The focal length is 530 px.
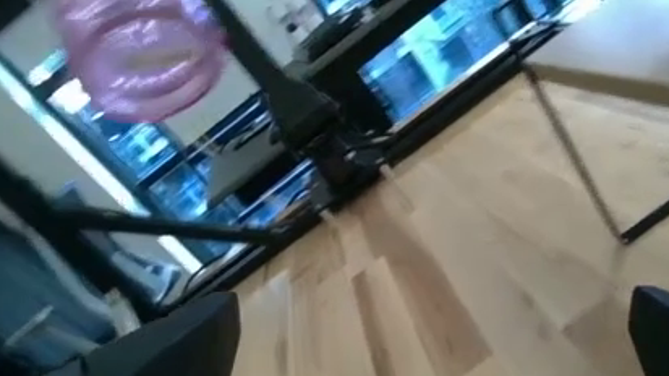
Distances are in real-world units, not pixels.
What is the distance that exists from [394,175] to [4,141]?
3516 mm

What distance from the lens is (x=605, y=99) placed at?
0.51 meters

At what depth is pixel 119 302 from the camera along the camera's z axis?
0.78m

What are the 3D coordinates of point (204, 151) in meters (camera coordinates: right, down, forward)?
(-0.866, -0.242, 3.679)

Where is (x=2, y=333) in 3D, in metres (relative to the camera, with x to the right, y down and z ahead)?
(-1.668, 0.737, 2.761)

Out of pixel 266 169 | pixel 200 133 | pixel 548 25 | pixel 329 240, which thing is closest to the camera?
pixel 329 240

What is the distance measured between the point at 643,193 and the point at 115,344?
0.38 metres

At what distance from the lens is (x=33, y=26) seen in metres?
3.69

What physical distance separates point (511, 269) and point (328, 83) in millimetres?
815

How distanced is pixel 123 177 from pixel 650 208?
3808 millimetres

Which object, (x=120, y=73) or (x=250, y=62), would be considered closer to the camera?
(x=120, y=73)

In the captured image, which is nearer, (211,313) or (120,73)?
(211,313)

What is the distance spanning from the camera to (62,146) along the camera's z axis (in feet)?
11.78

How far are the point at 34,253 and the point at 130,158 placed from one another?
843mm

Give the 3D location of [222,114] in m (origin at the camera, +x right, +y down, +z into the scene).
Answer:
(-0.731, -0.485, 3.612)

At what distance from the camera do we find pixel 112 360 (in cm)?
7.4

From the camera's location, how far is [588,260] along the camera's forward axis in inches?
13.63

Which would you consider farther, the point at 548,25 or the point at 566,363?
the point at 548,25

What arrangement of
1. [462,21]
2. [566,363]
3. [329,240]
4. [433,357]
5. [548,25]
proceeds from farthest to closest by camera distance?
[462,21], [548,25], [329,240], [433,357], [566,363]

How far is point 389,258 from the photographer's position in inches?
21.50

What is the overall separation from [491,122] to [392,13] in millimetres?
568

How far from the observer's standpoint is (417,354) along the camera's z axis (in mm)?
390

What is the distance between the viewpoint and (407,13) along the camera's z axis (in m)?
1.15
